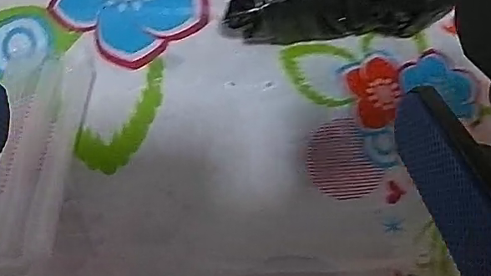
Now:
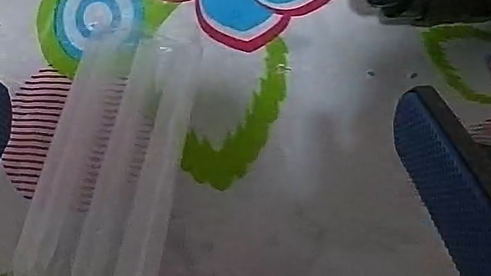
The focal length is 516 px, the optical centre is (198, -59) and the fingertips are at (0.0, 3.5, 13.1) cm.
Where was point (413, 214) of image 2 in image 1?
[263, 196]
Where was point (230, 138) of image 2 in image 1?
[117, 135]
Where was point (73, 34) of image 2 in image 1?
out of view
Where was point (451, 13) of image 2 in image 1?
[300, 33]
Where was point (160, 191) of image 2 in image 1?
[58, 176]
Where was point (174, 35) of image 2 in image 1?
[76, 58]
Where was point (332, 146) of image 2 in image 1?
[196, 142]
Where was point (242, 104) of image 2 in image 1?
[127, 109]
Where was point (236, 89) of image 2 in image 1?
[123, 98]
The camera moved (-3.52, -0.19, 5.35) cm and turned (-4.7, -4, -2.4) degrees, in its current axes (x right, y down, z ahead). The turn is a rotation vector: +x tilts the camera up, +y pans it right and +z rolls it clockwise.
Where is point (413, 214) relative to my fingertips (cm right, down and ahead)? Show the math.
Same point in image 1: (263, 196)
Lens distortion: too large to triangulate
Depth ≈ 14.3 cm
Right of the camera ≈ 7.1 cm
Down from the camera ≈ 9.1 cm
Offset = (right, down, depth) - fingertips = (7.1, 9.1, 14.3) - (0.0, 3.5, 13.1) = (7.1, 5.6, 1.2) cm
If I closed now, would that point be between the fingertips? no
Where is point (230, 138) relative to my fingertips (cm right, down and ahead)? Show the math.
Same point in image 1: (117, 135)
Lens distortion: too large to triangulate
Depth ≈ 17.1 cm
Right of the camera ≈ 1.1 cm
Down from the camera ≈ 6.9 cm
Offset = (right, down, depth) - fingertips = (1.1, 6.9, 17.1) - (0.0, 3.5, 13.1) = (1.1, 3.4, 4.0) cm
If I closed now, would that point be between the fingertips? no
